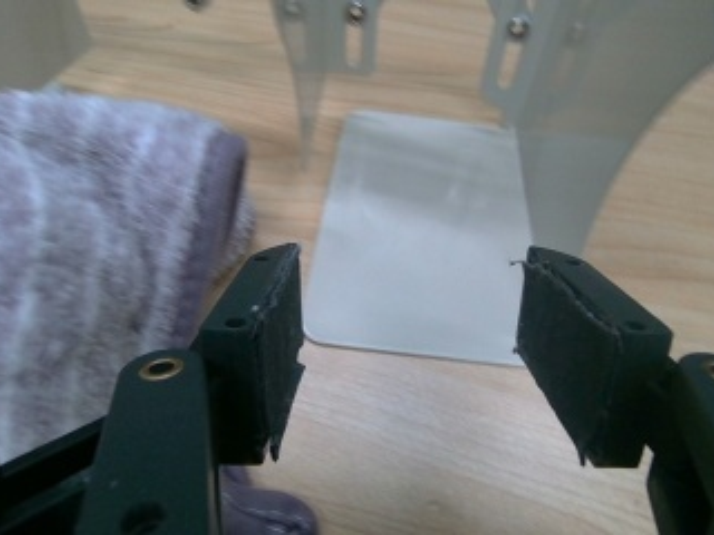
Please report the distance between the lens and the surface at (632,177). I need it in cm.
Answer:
The surface at (632,177) sits about 22.5 centimetres away.
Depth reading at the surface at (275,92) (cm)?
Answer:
25.8 centimetres from the camera.
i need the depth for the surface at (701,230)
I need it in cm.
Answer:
It's 20.3 centimetres away.
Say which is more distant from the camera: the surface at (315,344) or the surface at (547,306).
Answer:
The surface at (315,344), it's more distant.
